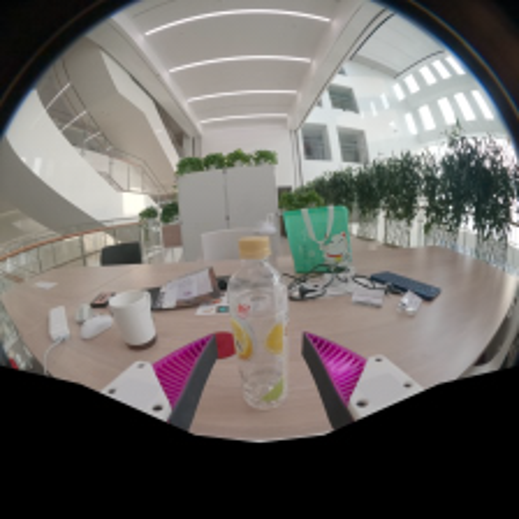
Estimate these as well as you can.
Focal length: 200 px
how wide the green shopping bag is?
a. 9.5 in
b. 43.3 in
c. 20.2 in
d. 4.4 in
a

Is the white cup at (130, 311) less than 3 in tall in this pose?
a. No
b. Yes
a

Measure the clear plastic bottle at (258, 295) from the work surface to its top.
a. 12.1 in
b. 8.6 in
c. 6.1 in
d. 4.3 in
b

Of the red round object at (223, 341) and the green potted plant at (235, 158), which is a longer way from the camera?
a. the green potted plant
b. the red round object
a

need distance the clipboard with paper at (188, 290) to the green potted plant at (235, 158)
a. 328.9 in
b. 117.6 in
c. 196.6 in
b

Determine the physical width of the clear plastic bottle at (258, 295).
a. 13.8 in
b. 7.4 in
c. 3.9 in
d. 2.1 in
d

